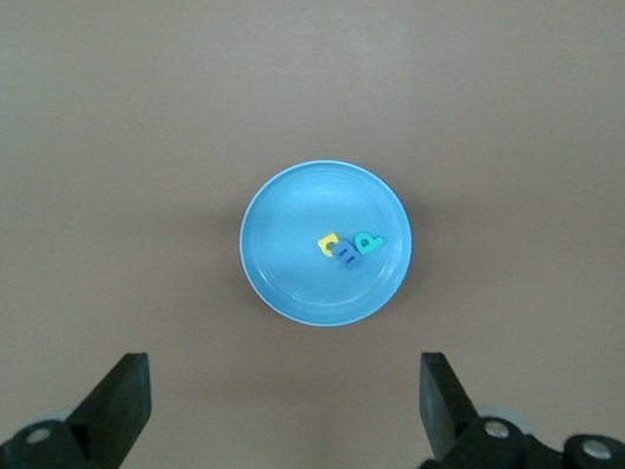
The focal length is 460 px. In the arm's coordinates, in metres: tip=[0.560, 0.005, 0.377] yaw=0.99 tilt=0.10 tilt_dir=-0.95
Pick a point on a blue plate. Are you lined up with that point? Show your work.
Blue plate: pixel (318, 198)
Where the gripper would land: (318, 183)
Offset right in the picture ~ -0.001 m
Offset up in the picture ~ -0.019 m
Picture right, in the arm's axes = (cos(yaw), sin(yaw)) = (cos(0.99), sin(0.99)) = (0.549, 0.836)
Picture up, in the arm's axes = (-sin(yaw), cos(yaw)) = (-0.836, 0.549)
Move = offset right * picture right + offset up * picture up = -0.001 * (0.549, 0.836) + (-0.019) * (-0.836, 0.549) = (0.015, -0.011) m
Target = tip + move = (0.560, 0.005) + (0.015, -0.011) = (0.575, -0.006) m
Length of the move = sqrt(0.015**2 + (-0.011)**2) = 0.019 m
Lined up (within 0.02 m)? 0.019 < 0.02, so yes
